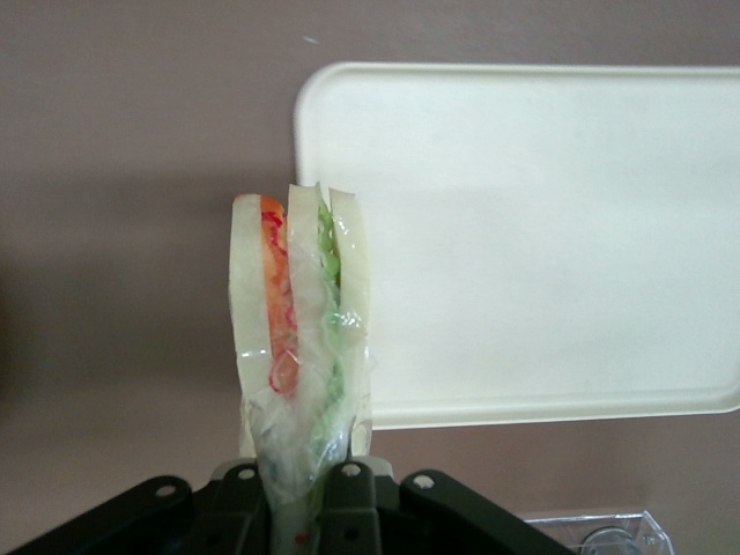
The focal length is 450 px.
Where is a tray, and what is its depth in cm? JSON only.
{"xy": [544, 231], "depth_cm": 32.9}
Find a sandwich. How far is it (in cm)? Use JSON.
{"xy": [302, 313], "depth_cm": 14.4}
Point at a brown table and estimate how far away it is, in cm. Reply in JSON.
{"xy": [128, 174], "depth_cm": 29.6}
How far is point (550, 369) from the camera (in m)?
0.368
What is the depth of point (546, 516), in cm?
42.3
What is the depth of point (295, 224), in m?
0.166
